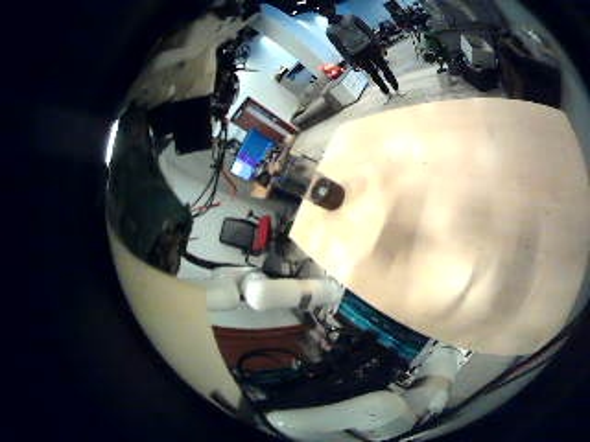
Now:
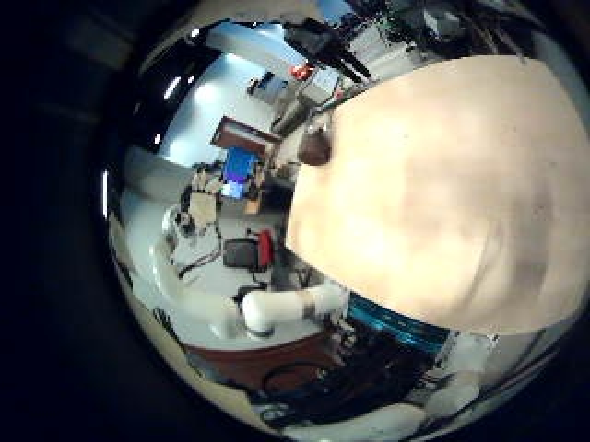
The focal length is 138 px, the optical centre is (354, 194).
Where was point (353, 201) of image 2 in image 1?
[364, 210]
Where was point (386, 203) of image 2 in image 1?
[395, 218]
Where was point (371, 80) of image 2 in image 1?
[398, 93]
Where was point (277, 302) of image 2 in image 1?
[279, 288]
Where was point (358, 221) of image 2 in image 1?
[366, 229]
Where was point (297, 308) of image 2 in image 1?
[296, 296]
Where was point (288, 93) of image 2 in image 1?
[315, 88]
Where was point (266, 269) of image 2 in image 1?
[259, 254]
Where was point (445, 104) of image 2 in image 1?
[464, 140]
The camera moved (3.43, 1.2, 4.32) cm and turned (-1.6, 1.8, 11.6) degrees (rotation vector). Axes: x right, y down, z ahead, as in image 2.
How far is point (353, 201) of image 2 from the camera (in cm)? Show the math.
In image 1: (364, 210)
Lens distortion: small
Without the rotation = (364, 210) rotated by (1.6, -1.8, -11.6) degrees = (362, 204)
Parallax in x = 362 - 353 = 9 px, too small to triangulate
Depth by eye ~ 42.4 cm
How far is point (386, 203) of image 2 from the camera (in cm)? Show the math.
In image 1: (395, 218)
Lens distortion: small
Without the rotation = (395, 218) rotated by (1.6, -1.8, -11.6) degrees = (394, 206)
Parallax in x = 394 - 386 = 8 px, too small to triangulate
Depth by eye ~ 34.8 cm
